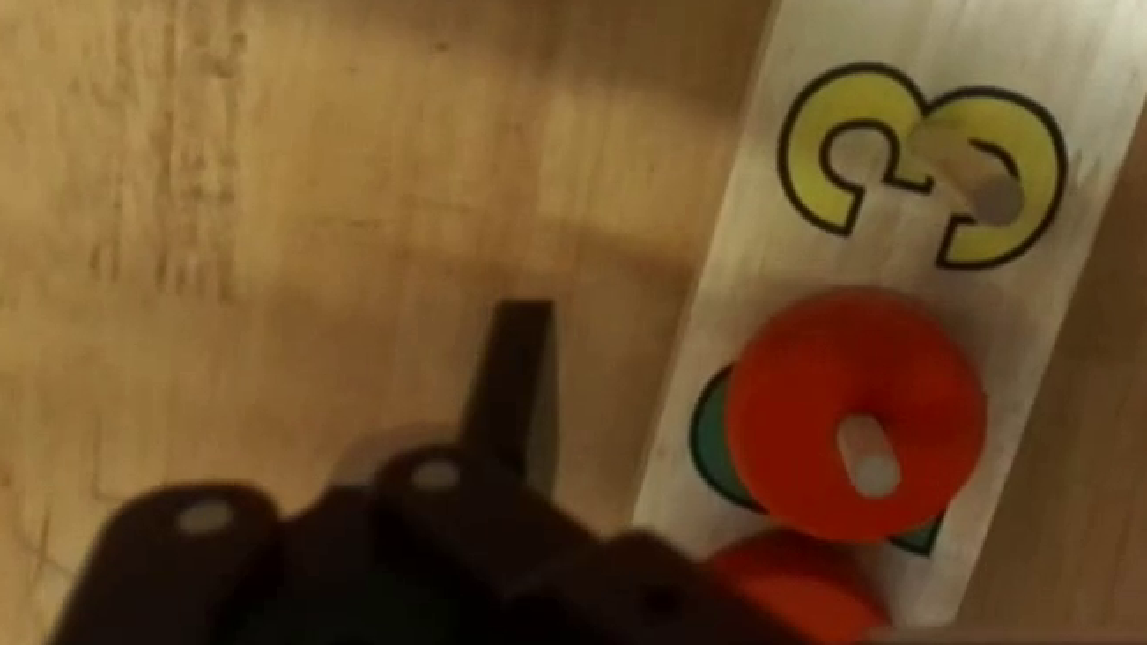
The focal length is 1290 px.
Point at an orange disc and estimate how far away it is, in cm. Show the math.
Position in the image: (848, 358)
Opposite edges: (726, 415), (984, 415)
Size in the image = 984 - 726 = 258 px
Actual size: about 3.7 cm
Depth = focal length * actual size / size in the image = 1290 * 3.7 / 258 = 18.5 cm
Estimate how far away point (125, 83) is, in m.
0.189
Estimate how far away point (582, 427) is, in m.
0.204
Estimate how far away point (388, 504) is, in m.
0.111
